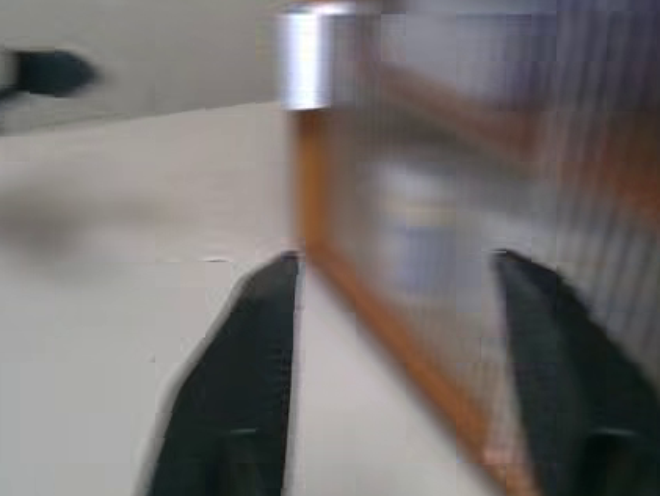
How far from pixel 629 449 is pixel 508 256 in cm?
3.9

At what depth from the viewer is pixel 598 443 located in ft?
0.221

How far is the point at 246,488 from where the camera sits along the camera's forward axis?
70 mm

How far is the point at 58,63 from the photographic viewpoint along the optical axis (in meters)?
0.337

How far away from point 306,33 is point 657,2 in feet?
0.792

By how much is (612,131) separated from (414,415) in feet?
0.630

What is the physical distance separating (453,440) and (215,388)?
253 mm

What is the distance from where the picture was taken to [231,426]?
68mm

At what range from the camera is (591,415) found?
0.224ft

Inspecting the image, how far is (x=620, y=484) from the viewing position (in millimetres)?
68

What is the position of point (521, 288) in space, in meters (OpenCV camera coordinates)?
(0.029, 0.006, 0.093)

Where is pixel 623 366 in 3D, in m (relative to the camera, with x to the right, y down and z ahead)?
(0.036, 0.015, 0.075)

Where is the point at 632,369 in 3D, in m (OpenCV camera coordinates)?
(0.037, 0.015, 0.075)

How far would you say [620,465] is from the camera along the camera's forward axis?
0.068 m

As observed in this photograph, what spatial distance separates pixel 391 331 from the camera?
35.4 cm

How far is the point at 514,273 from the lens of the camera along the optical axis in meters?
0.096

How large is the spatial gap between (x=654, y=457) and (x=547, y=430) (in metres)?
0.014
